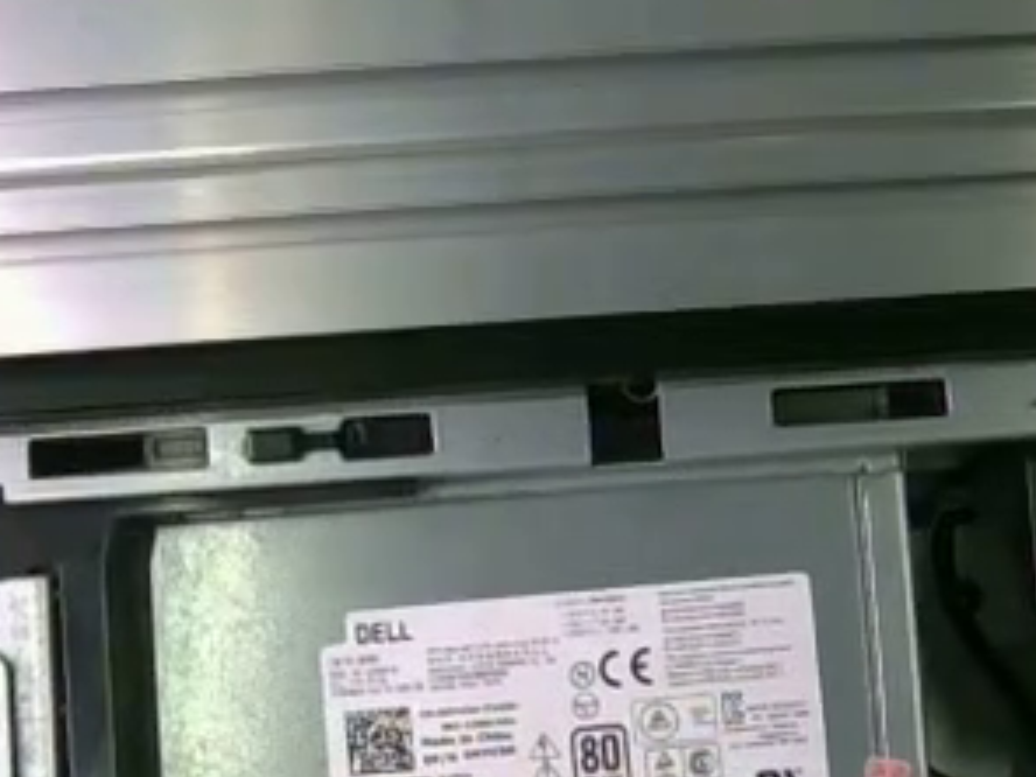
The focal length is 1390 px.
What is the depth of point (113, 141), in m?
0.376
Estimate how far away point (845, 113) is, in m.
0.378
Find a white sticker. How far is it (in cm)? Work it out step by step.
Location: (617, 726)
Endpoints: (329, 752), (821, 707)
Size in the image = sqrt((821 - 329)^2 + (752 - 707)^2) = 494 px
Actual size: about 7.7 cm
Depth = focal length * actual size / size in the image = 1390 * 7.7 / 494 = 21.7 cm
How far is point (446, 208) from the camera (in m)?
0.375
